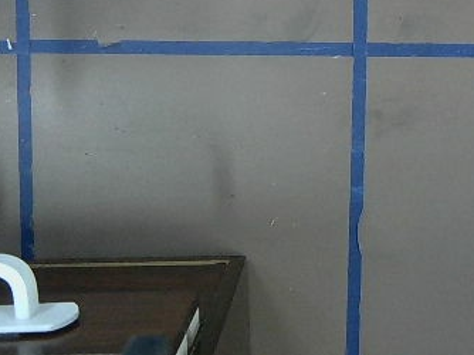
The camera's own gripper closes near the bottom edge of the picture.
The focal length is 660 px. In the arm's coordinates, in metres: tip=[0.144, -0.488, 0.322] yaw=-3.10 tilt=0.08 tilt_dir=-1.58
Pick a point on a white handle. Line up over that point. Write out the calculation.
White handle: pixel (2, 266)
Spot straight below the gripper: (334, 173)
Gap right in the picture ≈ -0.185 m
Gap up in the picture ≈ -0.030 m
Picture right, in the arm's axes = (cos(yaw), sin(yaw)) = (cos(-3.10), sin(-3.10)) = (-0.999, -0.042)
Picture up, in the arm's axes = (-sin(yaw), cos(yaw)) = (0.042, -0.999)
Move = gap right * picture right + gap up * picture up = -0.185 * (-0.999, -0.042) + (-0.030) * (0.042, -0.999) = (0.184, 0.038) m
Target = tip + move = (0.144, -0.488) + (0.184, 0.038) = (0.328, -0.450) m
Distance to move = sqrt(0.184^2 + 0.038^2) = 0.188 m
Already lined up (within 0.02 m)? 0.188 >= 0.02, so no
